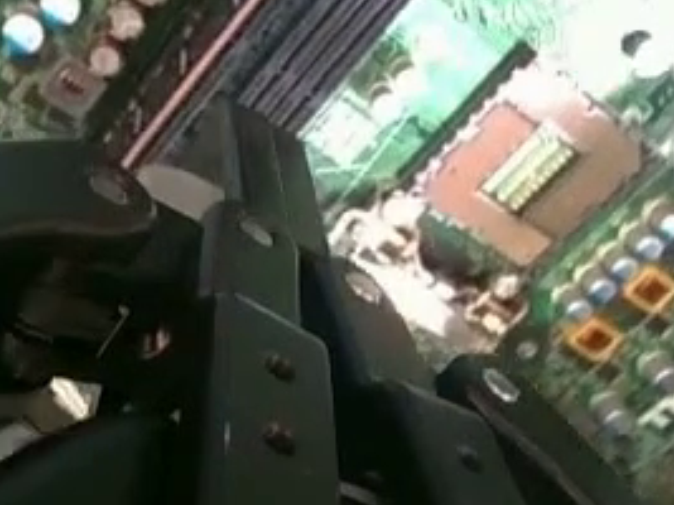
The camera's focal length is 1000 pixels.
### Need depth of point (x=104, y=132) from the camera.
The camera is 8.1in from point (x=104, y=132).

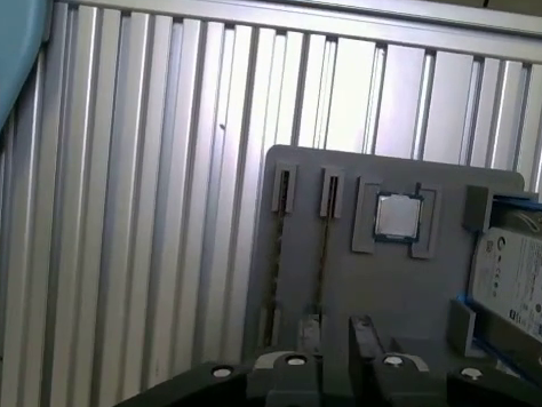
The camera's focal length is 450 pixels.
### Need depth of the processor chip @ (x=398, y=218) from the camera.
The camera is 13.4in from the processor chip @ (x=398, y=218).

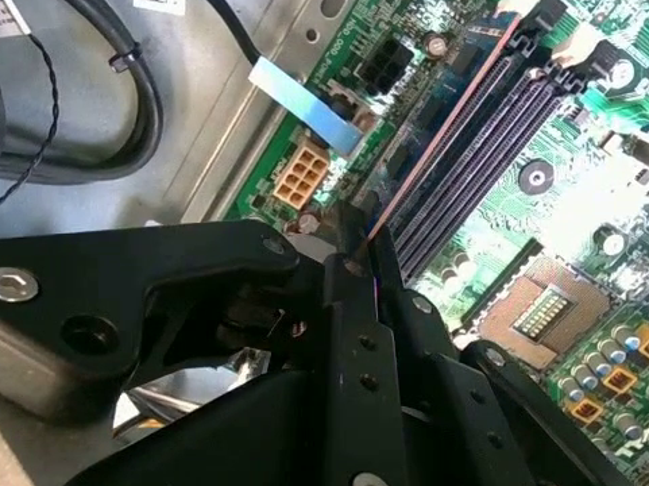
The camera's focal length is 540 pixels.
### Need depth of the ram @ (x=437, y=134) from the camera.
The camera is 6.2in from the ram @ (x=437, y=134).

